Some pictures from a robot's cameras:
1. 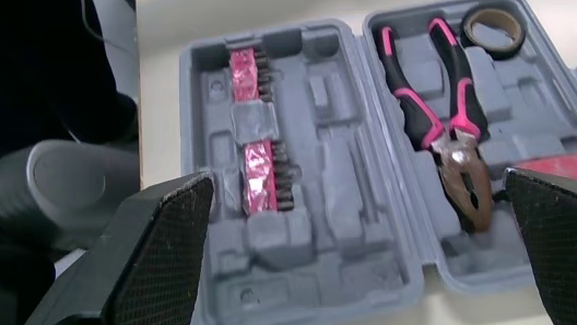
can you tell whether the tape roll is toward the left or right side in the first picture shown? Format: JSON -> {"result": "right"}
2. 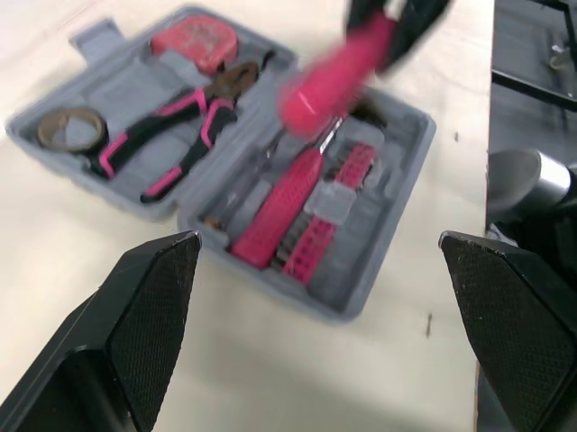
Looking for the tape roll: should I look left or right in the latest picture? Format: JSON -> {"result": "left"}
